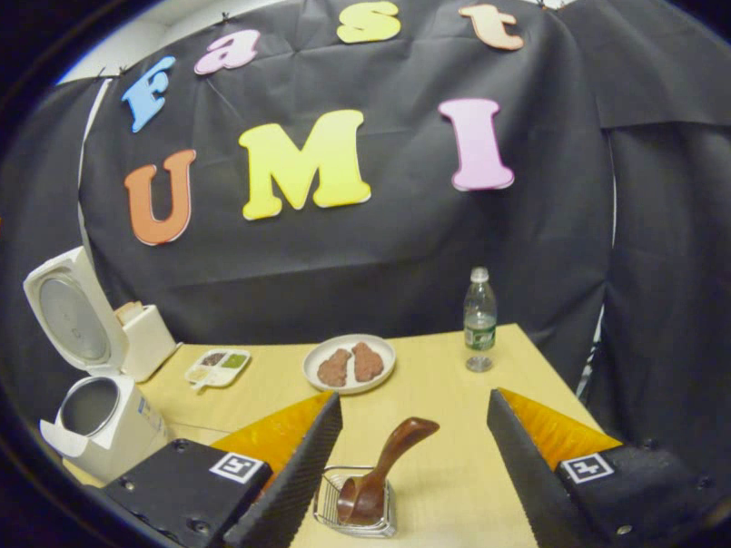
pixel 200,254 depth (from camera): 77.6 cm
pixel 371,64 depth estimate: 64.8 cm
pixel 292,152 depth value: 72.6 cm
farther item, pixel 222,429 vs pixel 230,189: pixel 230,189
